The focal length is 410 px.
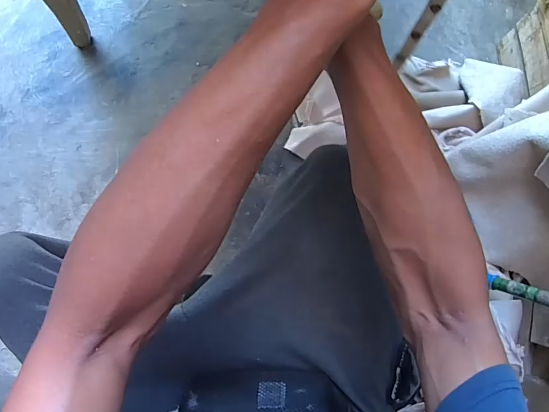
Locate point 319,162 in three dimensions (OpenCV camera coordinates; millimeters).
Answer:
(50, -47, 442)

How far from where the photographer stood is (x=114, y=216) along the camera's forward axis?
0.193 m

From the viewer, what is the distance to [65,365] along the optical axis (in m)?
0.184

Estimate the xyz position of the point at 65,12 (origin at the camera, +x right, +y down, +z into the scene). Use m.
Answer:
(-0.380, -0.355, 0.615)

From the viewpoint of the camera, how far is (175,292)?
22.3 centimetres

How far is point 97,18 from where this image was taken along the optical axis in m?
0.767

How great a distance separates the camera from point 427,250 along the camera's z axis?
27.3 cm

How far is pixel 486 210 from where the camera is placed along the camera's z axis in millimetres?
637

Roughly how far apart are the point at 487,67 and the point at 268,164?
49.6 cm

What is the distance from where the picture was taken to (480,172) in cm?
61.5

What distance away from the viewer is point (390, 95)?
0.267 meters

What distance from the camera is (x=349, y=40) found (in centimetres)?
25.8

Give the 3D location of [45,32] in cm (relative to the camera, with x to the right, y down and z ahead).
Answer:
(-51.9, -39.2, 75.9)
